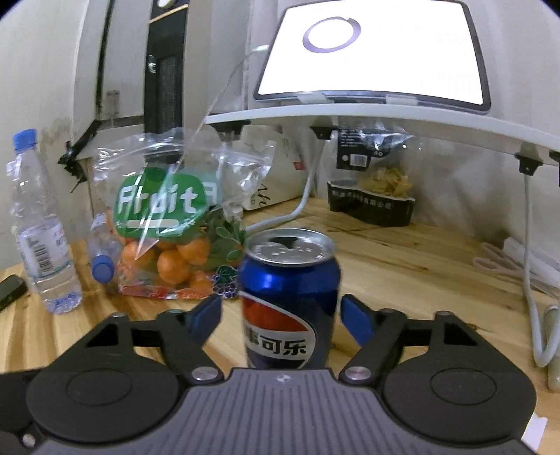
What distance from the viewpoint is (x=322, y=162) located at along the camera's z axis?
2.027ft

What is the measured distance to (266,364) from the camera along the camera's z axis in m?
0.15

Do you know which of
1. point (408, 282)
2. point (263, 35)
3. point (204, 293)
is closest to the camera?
point (204, 293)

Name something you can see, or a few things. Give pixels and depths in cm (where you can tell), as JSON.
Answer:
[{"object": "lit screen", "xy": [371, 49], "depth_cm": 19.3}, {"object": "water bottle", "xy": [42, 224]}, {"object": "can", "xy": [291, 298], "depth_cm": 12.9}, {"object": "white folding stand", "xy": [385, 119], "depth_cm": 17.8}, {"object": "snack bag", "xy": [371, 189], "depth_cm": 51.9}]

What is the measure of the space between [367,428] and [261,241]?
0.404 feet

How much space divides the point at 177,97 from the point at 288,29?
0.25 metres

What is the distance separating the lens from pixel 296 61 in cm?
23.1

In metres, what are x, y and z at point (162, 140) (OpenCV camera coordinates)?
(-0.128, -0.105, 0.245)

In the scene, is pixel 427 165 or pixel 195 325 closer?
pixel 195 325

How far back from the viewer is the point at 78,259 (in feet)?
1.16

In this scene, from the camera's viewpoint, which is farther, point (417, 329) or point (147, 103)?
point (147, 103)

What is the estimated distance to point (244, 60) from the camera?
25.00 inches

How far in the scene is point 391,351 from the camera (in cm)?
6.8

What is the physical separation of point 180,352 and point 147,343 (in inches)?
1.17

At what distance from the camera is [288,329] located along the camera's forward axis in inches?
5.30

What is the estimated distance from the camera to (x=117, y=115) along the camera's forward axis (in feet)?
1.52

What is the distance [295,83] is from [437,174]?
15.66 inches

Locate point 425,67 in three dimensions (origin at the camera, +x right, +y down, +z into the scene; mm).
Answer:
(129, -153, 168)
